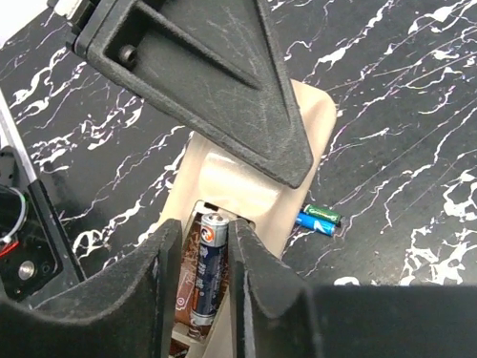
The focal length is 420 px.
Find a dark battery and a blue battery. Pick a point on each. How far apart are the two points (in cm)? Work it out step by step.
Dark battery: at (213, 248), depth ≈ 14.9 cm
Blue battery: at (317, 224), depth ≈ 36.2 cm
Offset in the image plane ≈ 8.7 cm
Depth offset = 36.2 - 14.9 = 21.3 cm
Total distance = sqrt(offset in the image plane^2 + depth offset^2) = sqrt(8.7^2 + 21.3^2) = 23.0 cm
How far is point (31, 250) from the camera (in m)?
0.453
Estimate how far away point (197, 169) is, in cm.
15.6
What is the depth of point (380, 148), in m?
0.377
